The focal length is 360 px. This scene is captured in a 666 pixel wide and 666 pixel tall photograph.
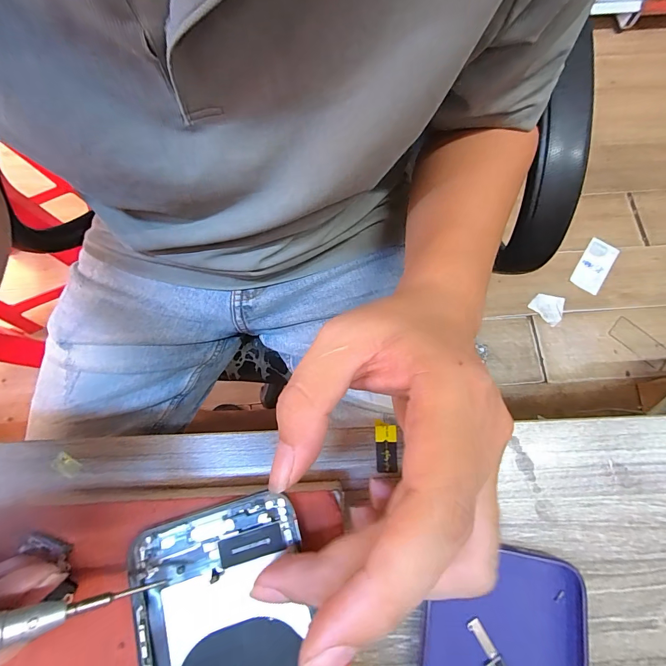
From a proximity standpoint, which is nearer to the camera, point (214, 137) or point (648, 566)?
point (648, 566)

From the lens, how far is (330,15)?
0.586 feet

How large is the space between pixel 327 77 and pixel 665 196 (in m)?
1.334

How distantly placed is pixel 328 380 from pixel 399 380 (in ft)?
0.093

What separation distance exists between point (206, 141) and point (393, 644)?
309 mm

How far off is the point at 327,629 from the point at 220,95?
0.841 ft

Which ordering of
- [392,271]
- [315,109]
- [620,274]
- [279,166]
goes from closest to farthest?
[315,109], [279,166], [392,271], [620,274]

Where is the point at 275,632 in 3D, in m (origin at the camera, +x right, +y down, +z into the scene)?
(-0.022, 0.117, 0.141)

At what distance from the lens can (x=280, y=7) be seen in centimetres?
17.4

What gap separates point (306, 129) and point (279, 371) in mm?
344

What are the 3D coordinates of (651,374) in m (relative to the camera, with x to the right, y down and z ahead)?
(0.816, 0.105, 0.919)

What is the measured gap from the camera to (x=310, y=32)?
0.185 meters

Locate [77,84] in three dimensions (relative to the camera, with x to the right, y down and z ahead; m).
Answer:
(-0.143, -0.139, 0.200)

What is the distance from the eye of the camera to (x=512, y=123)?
10.81 inches

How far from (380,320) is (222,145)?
0.176m

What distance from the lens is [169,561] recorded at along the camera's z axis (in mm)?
149

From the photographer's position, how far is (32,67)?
0.615 feet

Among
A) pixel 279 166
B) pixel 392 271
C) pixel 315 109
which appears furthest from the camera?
pixel 392 271

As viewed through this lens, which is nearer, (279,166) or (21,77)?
(21,77)

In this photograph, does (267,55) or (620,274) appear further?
(620,274)

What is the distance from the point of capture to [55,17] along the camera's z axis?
17.3cm

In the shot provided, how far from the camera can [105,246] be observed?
0.392 m

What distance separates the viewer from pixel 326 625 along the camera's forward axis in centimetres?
9.2
